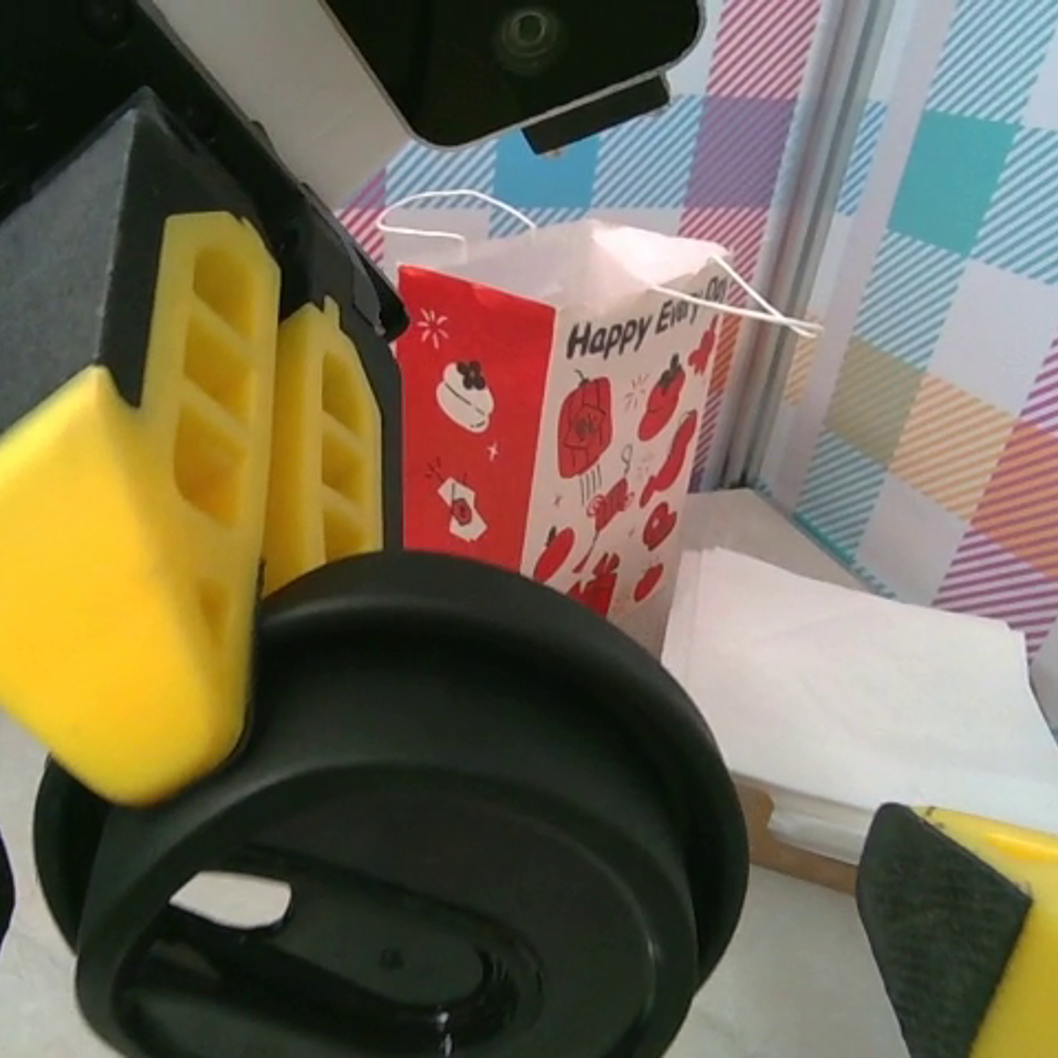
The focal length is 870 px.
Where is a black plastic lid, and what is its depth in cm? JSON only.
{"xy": [411, 816], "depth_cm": 8.4}
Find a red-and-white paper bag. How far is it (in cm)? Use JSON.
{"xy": [576, 463], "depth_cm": 48.9}
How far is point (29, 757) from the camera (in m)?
0.507
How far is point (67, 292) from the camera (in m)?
0.084
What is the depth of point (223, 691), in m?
0.084
